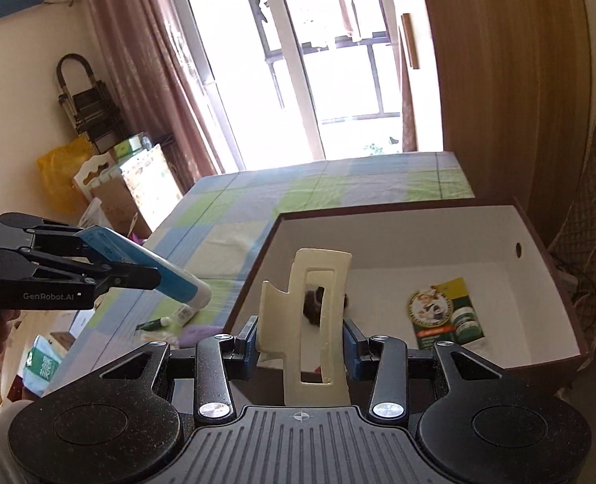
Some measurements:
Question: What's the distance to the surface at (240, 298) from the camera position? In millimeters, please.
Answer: 318 mm.

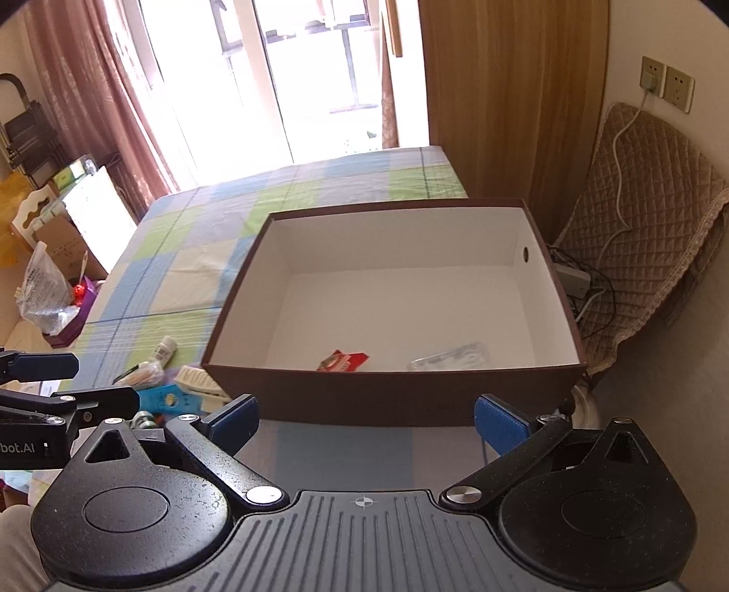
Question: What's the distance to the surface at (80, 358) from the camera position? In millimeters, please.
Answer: 488 mm.

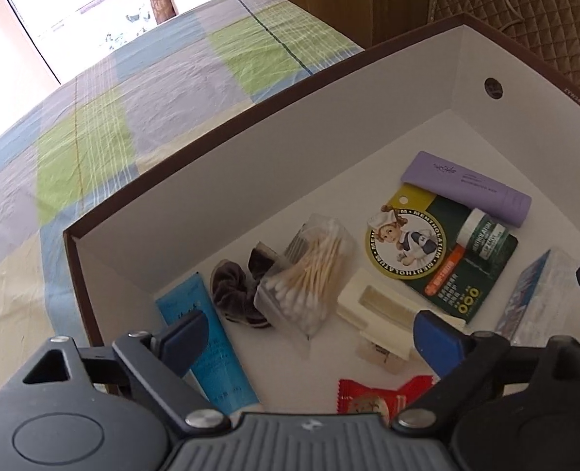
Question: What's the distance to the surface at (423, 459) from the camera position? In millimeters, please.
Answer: 48 mm.

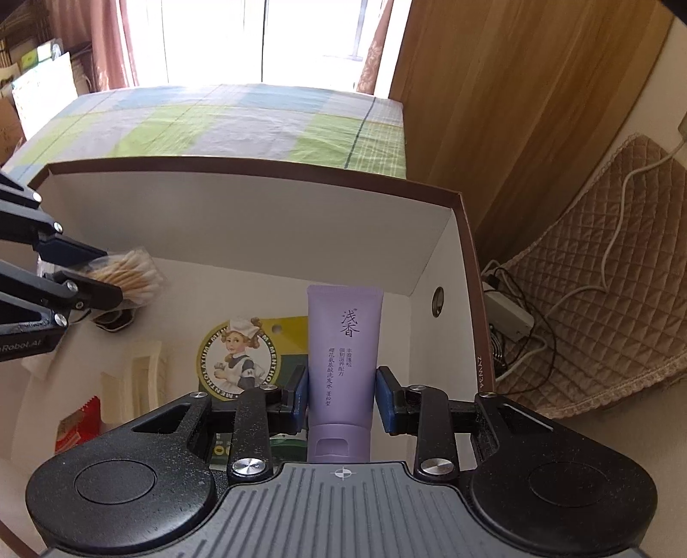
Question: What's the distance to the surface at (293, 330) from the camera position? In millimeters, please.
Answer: 245 mm.

